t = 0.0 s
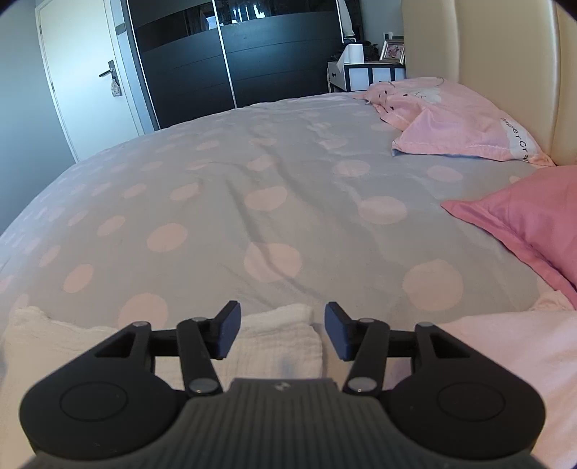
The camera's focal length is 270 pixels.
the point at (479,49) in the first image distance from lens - 528 millimeters
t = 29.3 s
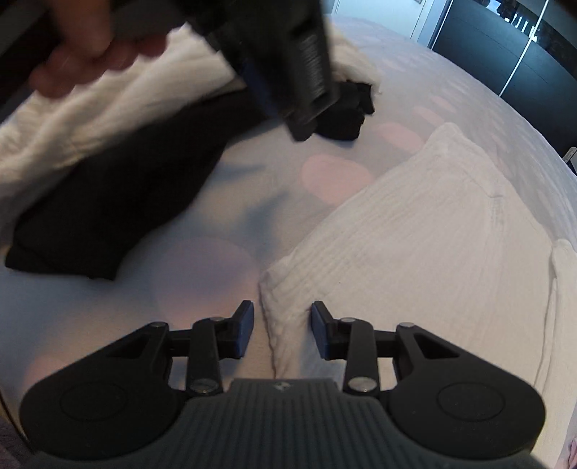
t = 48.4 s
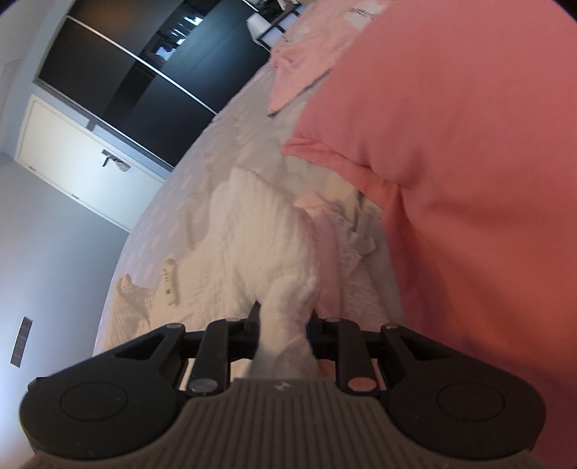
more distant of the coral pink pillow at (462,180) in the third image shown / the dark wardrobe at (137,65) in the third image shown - the dark wardrobe
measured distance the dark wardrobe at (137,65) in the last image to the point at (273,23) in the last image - 1362 millimeters
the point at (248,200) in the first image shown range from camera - 434 millimeters
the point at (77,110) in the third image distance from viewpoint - 1751 millimeters
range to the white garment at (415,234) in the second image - 206 millimeters
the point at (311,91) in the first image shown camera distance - 1848 millimeters
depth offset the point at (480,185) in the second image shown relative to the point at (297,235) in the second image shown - 96 millimeters
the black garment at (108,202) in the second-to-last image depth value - 153 millimeters
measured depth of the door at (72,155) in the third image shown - 2029 millimeters
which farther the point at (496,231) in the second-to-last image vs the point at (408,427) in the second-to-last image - the point at (496,231) in the second-to-last image
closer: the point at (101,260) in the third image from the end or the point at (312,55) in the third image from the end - the point at (101,260) in the third image from the end
